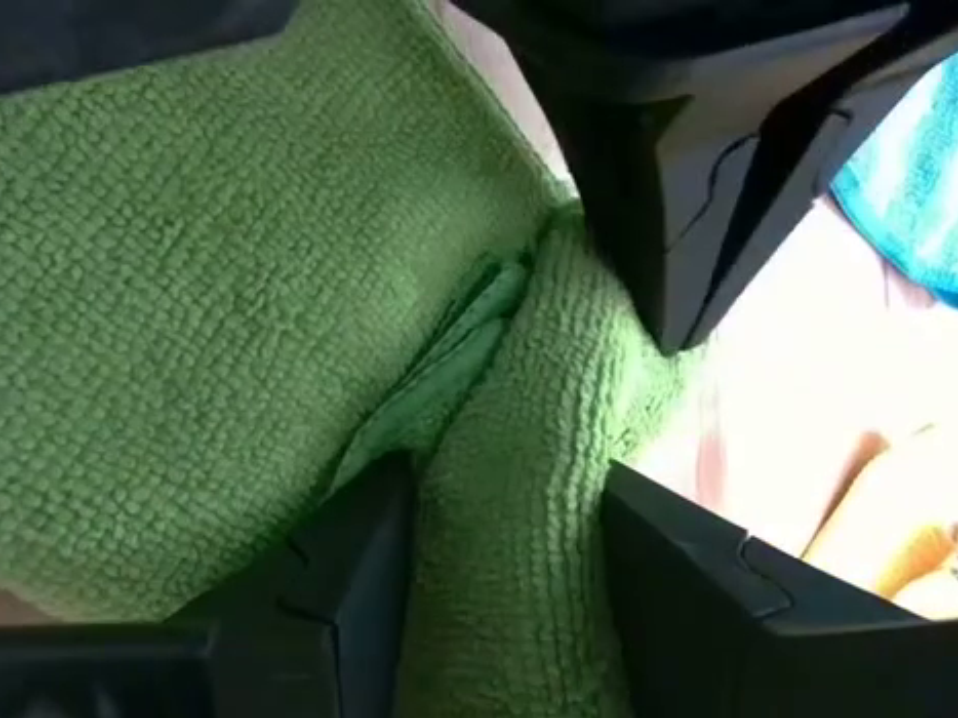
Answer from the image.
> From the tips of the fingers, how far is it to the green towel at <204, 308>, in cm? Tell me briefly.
Close to 5.5 centimeters.
